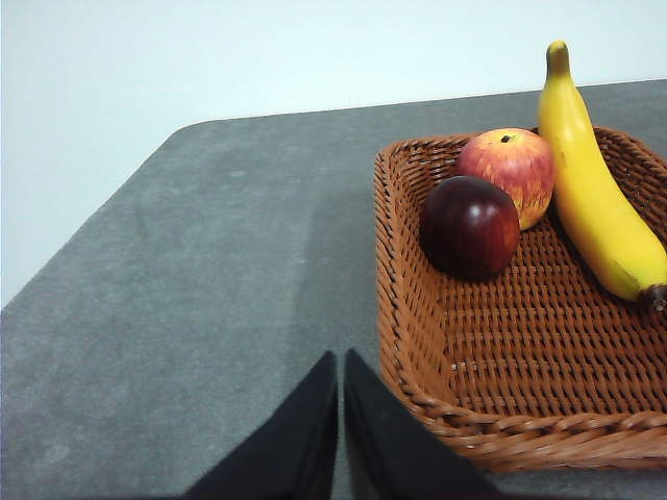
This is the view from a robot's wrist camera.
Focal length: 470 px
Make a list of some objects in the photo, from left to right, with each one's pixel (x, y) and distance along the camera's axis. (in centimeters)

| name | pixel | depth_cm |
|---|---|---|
| red apple | [470, 229] | 28.7 |
| red apple | [518, 160] | 32.1 |
| brown wicker basket | [535, 365] | 25.1 |
| yellow banana | [624, 255] | 26.9 |

